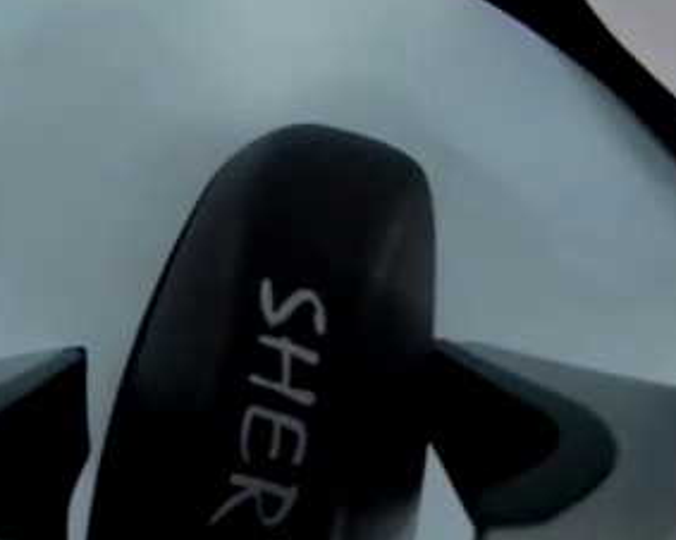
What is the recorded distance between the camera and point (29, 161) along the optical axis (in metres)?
0.121

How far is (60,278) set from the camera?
11.1 cm

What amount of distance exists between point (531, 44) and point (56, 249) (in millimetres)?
286

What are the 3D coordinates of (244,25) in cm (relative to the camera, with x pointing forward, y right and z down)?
(16.7, -4.9, -13.7)

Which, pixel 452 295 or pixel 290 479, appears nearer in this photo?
pixel 290 479

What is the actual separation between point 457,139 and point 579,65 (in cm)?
13.0

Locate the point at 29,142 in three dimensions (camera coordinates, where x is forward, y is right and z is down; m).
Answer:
(0.124, -0.145, -0.054)

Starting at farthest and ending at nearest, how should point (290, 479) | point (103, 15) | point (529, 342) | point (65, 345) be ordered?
point (103, 15) > point (529, 342) > point (65, 345) > point (290, 479)

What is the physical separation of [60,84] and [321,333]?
182mm

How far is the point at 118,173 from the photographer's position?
0.420 ft

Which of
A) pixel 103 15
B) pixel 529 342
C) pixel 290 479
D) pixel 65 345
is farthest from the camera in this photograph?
pixel 103 15

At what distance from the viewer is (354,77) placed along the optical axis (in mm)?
164

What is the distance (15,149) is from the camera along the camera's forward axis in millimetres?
121

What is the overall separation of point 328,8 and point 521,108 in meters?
0.126

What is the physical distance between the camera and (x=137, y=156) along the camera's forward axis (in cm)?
13.2

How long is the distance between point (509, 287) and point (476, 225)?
28 millimetres

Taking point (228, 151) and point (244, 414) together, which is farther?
point (228, 151)

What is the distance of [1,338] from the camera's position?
0.329ft

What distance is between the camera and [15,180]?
117mm

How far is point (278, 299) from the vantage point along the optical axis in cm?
9.2

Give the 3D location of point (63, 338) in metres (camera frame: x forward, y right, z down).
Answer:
(0.106, -0.093, 0.029)

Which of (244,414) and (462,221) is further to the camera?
(462,221)
